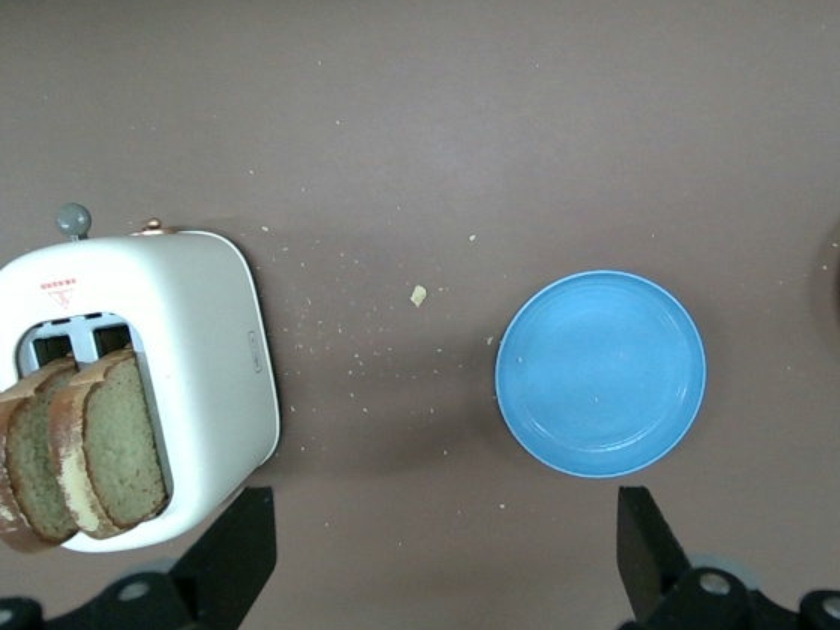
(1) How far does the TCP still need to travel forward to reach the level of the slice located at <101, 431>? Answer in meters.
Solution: Roughly 0.182 m.
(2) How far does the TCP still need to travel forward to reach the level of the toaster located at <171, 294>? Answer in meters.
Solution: Roughly 0.246 m.
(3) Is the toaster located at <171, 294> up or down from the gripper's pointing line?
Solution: Up.
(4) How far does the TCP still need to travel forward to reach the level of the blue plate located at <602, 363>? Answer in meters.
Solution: Roughly 0.395 m.
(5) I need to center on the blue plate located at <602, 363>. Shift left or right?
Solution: Right.
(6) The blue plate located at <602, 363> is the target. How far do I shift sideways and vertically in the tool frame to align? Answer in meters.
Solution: Right 0.123 m, down 0.054 m.
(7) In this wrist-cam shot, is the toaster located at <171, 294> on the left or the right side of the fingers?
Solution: Left.
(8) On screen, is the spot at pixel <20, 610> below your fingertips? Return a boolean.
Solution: True.
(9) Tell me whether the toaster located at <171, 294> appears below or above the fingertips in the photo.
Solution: Above.
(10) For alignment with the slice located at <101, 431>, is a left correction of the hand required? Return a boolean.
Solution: True
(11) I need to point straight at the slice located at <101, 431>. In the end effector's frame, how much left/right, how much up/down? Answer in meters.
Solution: Left 0.223 m, down 0.046 m.
